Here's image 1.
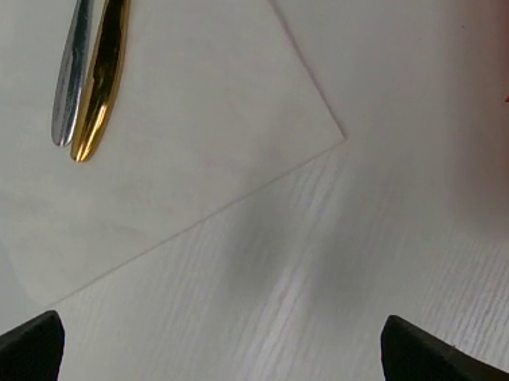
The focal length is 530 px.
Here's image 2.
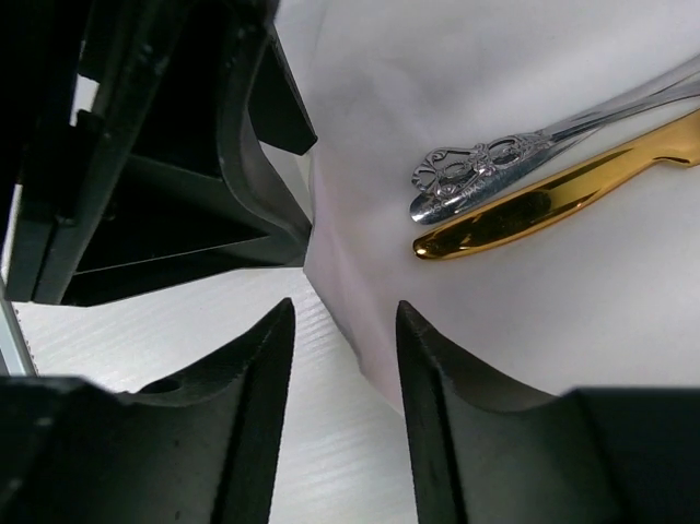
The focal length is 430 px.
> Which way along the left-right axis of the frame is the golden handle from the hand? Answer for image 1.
left
